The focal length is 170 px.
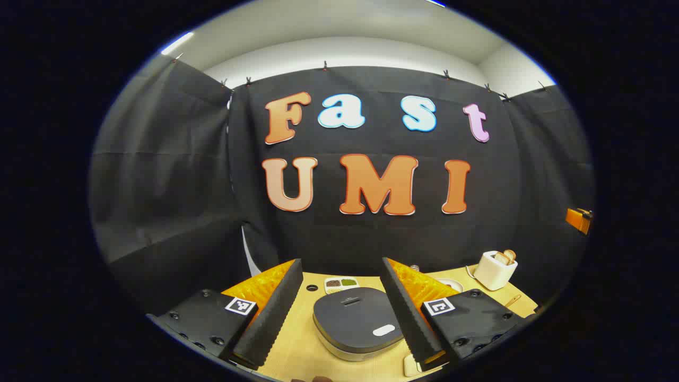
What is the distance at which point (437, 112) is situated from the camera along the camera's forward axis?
0.684 m

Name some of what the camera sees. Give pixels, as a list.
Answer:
- table (297, 339)

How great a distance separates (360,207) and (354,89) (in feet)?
2.286

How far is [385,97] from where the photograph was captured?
719 millimetres

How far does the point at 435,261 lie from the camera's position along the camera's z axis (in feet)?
2.490

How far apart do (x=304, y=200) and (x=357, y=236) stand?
32.8 cm

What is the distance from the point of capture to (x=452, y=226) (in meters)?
0.732

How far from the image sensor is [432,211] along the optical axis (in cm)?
74.1

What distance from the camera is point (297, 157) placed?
81.1 cm

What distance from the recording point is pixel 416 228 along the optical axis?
0.757 meters

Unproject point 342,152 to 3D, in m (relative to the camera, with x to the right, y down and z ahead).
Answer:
(0.013, -0.222, 0.770)

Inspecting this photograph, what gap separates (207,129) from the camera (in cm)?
66.1

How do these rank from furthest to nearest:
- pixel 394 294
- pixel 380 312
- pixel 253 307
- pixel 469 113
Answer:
pixel 469 113, pixel 380 312, pixel 394 294, pixel 253 307

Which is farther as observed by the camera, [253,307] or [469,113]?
[469,113]

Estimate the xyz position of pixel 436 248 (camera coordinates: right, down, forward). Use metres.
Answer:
(0.509, 0.323, 0.753)

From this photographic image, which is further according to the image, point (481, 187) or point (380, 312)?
point (481, 187)

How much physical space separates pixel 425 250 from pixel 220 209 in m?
1.124

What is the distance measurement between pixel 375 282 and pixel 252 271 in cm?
79.6
